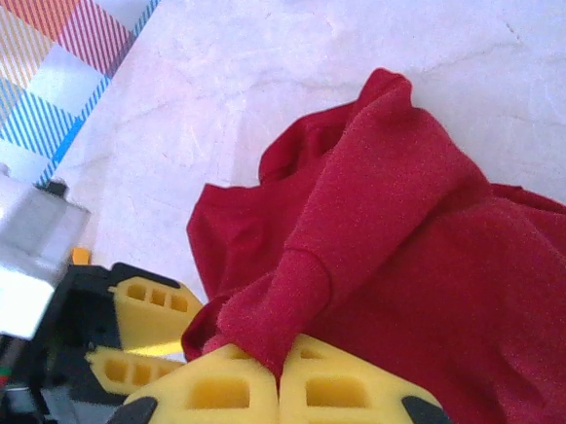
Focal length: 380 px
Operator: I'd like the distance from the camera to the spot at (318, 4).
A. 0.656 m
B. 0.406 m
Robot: B
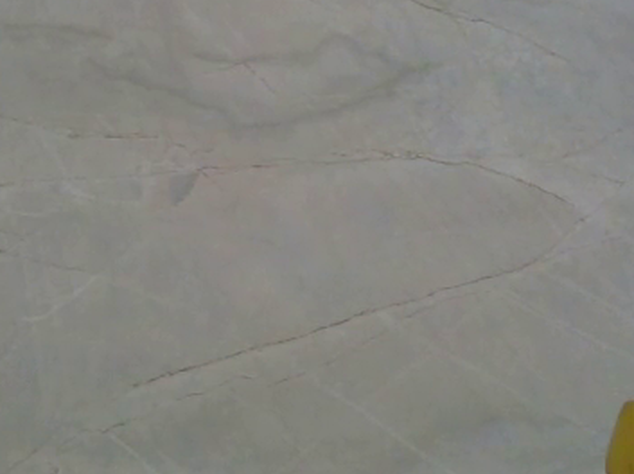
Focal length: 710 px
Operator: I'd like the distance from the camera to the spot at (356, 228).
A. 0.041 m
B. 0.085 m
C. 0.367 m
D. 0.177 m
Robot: D
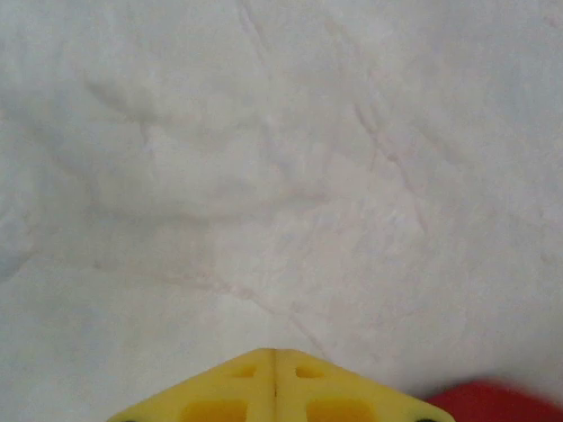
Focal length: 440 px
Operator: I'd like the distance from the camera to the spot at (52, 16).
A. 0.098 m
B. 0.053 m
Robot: A
